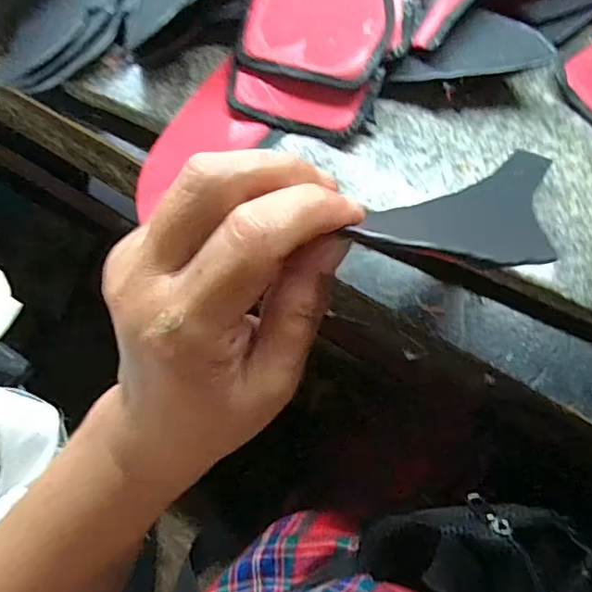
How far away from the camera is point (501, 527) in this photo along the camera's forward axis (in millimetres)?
312

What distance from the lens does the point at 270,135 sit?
0.332 metres

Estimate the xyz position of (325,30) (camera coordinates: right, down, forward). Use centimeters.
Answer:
(2.0, -17.2, 32.6)

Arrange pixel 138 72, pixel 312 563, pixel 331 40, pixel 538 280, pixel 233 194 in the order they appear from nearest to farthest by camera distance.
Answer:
pixel 233 194 → pixel 538 280 → pixel 331 40 → pixel 138 72 → pixel 312 563

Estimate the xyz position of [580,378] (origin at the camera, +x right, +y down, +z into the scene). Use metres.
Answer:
(0.164, 0.047, 0.291)

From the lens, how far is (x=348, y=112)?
1.064 feet

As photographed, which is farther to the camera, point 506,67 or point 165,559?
point 165,559

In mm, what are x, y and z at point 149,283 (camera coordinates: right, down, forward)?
(-42, -4, 157)

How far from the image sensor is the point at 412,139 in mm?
331

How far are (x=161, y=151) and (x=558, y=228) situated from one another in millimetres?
248

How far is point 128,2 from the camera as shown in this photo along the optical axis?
352mm

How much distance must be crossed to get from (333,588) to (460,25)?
1.235 feet

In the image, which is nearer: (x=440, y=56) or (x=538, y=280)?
(x=538, y=280)

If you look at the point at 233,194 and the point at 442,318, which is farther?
the point at 442,318

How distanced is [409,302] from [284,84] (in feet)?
0.524

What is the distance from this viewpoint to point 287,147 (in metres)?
0.332

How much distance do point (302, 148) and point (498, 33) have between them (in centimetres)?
15.0

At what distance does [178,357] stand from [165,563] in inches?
16.35

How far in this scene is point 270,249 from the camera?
14.4 cm

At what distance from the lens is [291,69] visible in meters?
0.327

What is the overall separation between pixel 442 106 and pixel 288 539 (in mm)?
337

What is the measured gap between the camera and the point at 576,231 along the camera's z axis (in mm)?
305

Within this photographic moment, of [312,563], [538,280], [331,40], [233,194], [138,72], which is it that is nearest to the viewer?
[233,194]
